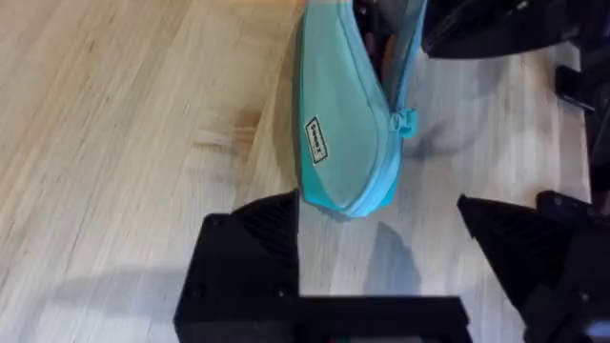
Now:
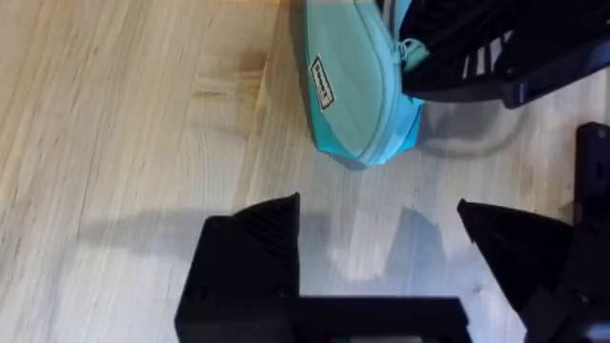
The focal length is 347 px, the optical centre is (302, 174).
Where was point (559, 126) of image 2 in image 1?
[521, 193]
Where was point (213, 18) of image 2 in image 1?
[216, 80]
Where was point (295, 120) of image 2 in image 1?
[284, 173]
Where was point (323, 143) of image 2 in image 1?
[310, 195]
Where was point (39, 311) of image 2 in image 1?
out of view
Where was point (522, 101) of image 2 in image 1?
moved
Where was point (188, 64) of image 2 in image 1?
[190, 117]
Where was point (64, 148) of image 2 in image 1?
[65, 185]
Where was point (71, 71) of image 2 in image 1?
[82, 117]
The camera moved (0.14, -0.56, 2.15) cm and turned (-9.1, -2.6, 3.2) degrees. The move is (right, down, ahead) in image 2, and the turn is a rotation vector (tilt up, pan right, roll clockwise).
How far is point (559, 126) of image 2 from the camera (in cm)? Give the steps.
In image 1: (521, 193)
Lens distortion: small
With the camera's turn undone = (521, 193) rotated by (9.1, 2.6, -3.2) degrees = (544, 124)
Shift in x = 544 − 559 = -15 px
Pixels from centre = 544 − 302 = 242 px
Depth = (focal length × move right − pixels from centre × move ahead) ÷ shift = (347 × 0.14 − 242 × 2.15) ÷ (-15) = (48.58 − 520.3) ÷ (-15) = -471.72 ÷ (-15) = 31.4 cm
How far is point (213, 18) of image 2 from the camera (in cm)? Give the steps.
In image 1: (216, 80)
Lens distortion: small
With the camera's turn undone = (216, 80) rotated by (9.1, 2.6, -3.2) degrees = (221, 24)
Shift in x = 221 − 213 = 8 px, too small to triangulate
Depth by eye ≈ 26.8 cm
